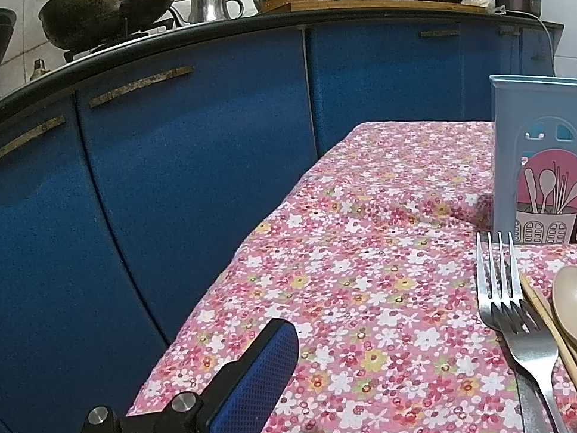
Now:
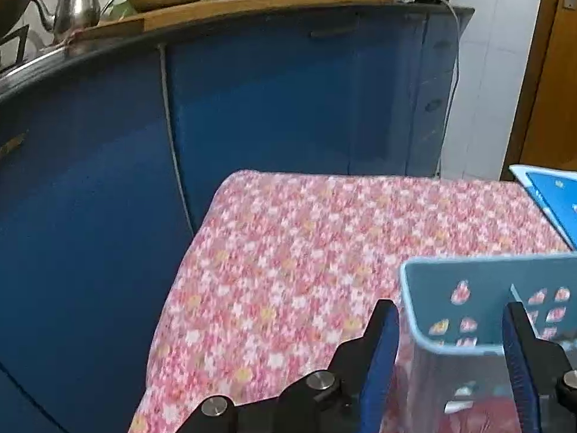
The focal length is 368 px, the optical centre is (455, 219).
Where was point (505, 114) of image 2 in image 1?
out of view
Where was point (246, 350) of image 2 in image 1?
[369, 189]
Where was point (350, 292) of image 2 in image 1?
[458, 167]
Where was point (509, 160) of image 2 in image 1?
out of view
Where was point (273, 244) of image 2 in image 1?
[398, 149]
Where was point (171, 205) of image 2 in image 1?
[306, 154]
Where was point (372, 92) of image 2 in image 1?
[478, 92]
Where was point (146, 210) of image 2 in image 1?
[285, 153]
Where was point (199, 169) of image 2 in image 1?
[331, 130]
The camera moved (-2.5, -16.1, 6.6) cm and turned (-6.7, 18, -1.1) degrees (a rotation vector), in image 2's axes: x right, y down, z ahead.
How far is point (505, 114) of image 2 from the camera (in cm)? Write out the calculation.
Match in image 1: out of view, so can't triangulate
Estimated depth ≈ 149.8 cm
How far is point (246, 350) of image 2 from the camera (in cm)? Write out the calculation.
Match in image 1: (369, 189)
Lens distortion: too large to triangulate
Estimated depth ≈ 22.0 cm
